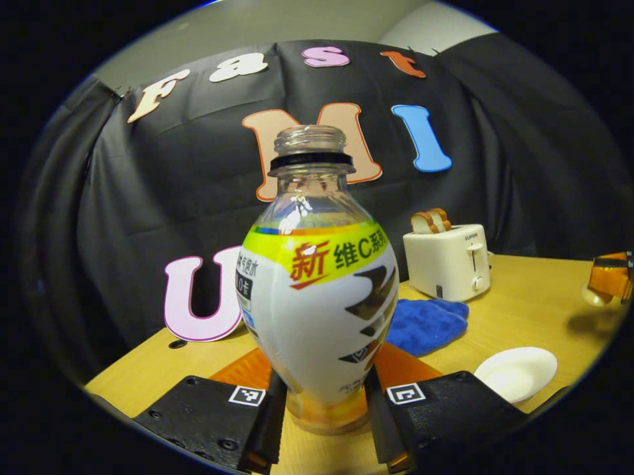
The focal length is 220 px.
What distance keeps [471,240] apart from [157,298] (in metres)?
0.791

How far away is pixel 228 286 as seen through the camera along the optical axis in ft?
1.663

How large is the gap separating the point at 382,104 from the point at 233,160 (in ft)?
1.759

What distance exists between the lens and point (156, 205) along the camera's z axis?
19.16 inches

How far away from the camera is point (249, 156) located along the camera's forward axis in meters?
0.506

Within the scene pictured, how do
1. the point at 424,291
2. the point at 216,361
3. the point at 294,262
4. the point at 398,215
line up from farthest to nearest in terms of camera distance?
1. the point at 398,215
2. the point at 424,291
3. the point at 216,361
4. the point at 294,262

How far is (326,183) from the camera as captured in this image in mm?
77

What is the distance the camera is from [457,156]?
588mm

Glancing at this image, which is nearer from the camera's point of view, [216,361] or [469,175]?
[216,361]

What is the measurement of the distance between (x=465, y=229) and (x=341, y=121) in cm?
46.0

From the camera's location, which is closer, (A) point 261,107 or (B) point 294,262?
(B) point 294,262

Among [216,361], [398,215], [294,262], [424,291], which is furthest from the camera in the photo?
[398,215]

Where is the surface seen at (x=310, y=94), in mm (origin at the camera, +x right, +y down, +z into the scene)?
(-26, -489, 500)

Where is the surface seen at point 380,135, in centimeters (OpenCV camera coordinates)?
(19.1, -35.6, 55.7)

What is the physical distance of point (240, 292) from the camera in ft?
0.229

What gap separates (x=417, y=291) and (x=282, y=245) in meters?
0.503

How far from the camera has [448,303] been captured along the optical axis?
0.301 m

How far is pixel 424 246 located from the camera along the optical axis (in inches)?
15.30

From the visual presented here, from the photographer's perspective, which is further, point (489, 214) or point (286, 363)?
point (489, 214)

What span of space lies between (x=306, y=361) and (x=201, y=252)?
553 millimetres

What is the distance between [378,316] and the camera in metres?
0.067

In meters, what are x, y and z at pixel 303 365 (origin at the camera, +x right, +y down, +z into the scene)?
(-0.006, 0.055, 0.067)

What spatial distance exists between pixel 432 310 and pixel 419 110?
75.9cm
